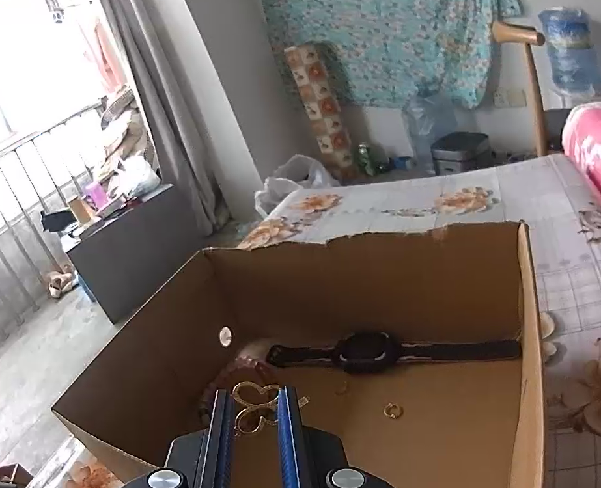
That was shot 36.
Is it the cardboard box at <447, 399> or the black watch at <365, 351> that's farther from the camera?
The black watch.
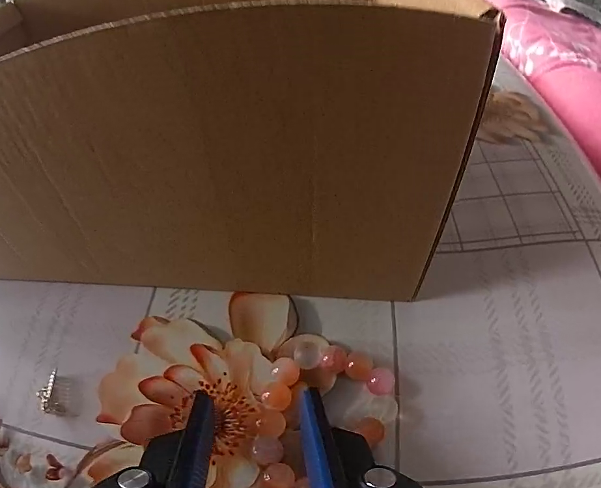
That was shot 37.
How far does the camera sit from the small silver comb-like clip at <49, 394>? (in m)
~0.126 metres.
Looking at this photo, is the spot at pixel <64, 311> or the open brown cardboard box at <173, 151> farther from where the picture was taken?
The spot at pixel <64, 311>.
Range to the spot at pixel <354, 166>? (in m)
~0.105 metres.
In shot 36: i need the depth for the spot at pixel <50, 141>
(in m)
~2.238 metres.
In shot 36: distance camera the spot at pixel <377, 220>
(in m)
~0.588 metres.
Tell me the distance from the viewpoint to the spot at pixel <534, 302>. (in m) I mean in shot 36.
~0.178 metres.
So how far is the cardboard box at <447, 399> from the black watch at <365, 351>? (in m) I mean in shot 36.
~0.083 metres.
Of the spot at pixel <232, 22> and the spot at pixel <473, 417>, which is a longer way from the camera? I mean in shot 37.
The spot at pixel <473, 417>.
